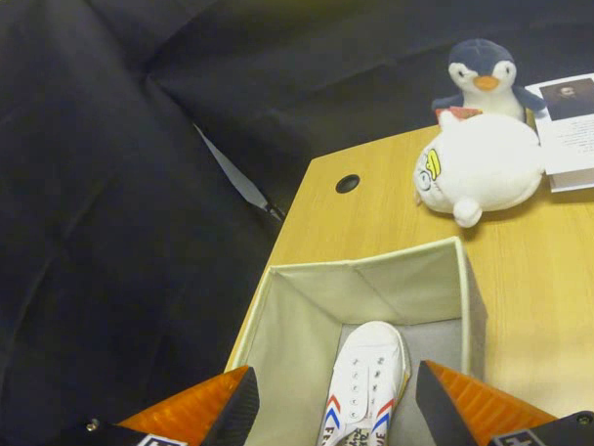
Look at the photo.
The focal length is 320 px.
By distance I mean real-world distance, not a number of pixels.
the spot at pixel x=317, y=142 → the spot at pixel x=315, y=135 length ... 26 millimeters
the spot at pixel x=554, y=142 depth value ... 321 millimeters
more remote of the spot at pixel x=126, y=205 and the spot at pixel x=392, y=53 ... the spot at pixel x=126, y=205
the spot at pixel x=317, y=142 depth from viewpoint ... 875 millimeters
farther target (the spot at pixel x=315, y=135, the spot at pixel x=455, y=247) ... the spot at pixel x=315, y=135
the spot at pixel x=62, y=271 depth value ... 581 millimeters
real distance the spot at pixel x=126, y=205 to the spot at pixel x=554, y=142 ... 900 millimeters
